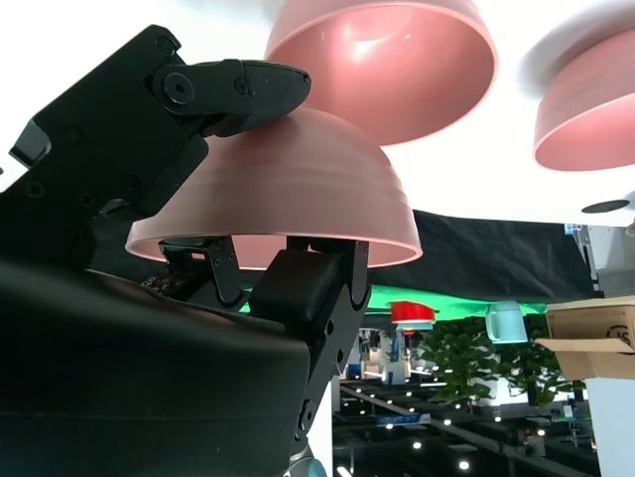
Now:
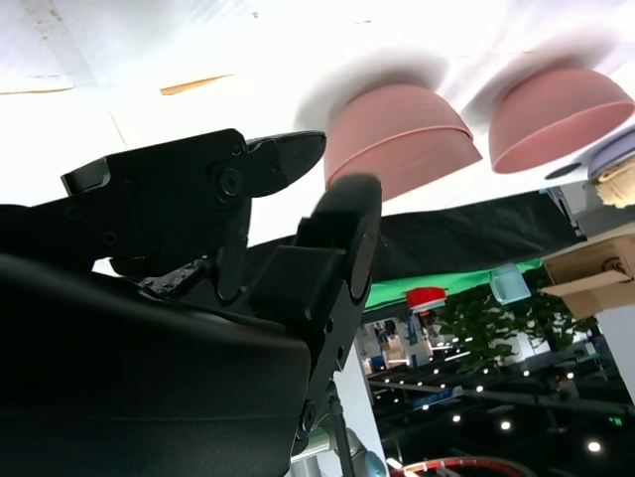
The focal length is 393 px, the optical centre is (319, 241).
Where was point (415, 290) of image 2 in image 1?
[402, 303]
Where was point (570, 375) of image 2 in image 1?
[541, 432]
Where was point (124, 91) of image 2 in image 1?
out of view
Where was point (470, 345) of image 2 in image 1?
[449, 377]
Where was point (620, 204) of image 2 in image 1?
out of view
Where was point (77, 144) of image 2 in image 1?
out of view
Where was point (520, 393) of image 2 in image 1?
[486, 436]
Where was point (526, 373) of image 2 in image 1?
[497, 418]
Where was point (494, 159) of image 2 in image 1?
[538, 139]
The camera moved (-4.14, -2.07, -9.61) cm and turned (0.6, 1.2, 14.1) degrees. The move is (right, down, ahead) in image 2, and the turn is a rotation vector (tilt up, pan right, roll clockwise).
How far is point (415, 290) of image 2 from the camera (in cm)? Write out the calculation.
Same point in image 1: (402, 303)
Lens distortion: small
Without the rotation = (402, 303) rotated by (-0.6, -1.2, -14.1) degrees = (407, 286)
Parallax in x = 407 − 415 = -8 px, too small to triangulate
Depth ≈ 91.9 cm
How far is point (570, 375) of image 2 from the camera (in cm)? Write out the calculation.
Same point in image 1: (541, 432)
Lens distortion: small
Without the rotation = (541, 432) rotated by (-0.6, -1.2, -14.1) degrees = (571, 376)
Parallax in x = 571 − 570 = 1 px, too small to triangulate
Depth ≈ 470.0 cm
